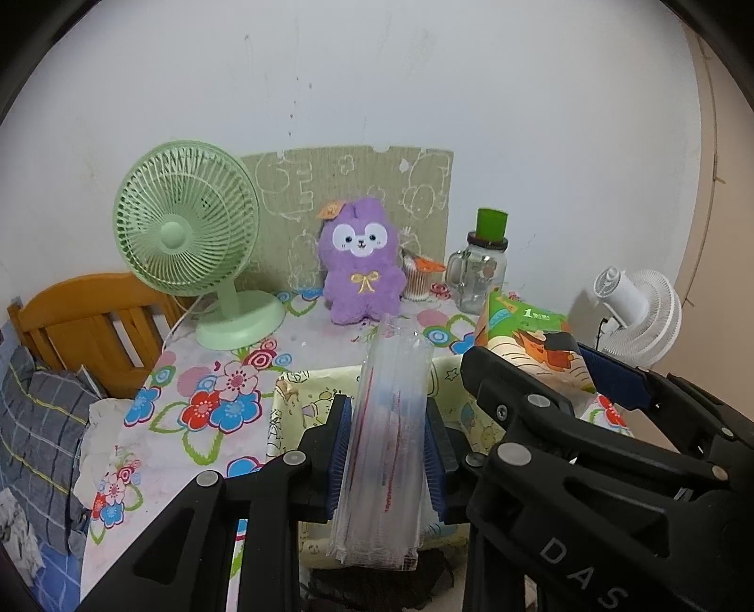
Keeping the mint green desk fan visible while masking the purple plush, from which side of the image should a card slide in: right or left? Right.
Is the green cap at (490,221) more likely than the purple plush to fit entirely within the robot hand? Yes.
If the purple plush and the green cap at (490,221) were each laid flat in a case, which would need the longer case, the green cap at (490,221) or the purple plush? The purple plush.
If this photo were flipped upside down, would the mint green desk fan appear above the green packet at (530,336)? No.
To drag a selection box from the center of the green packet at (530,336) to the center of the mint green desk fan in top-origin pixel coordinates, would the y displacement be negative or positive? Negative.
Would the mint green desk fan be left of centre in a horizontally flipped copy of this image? No.
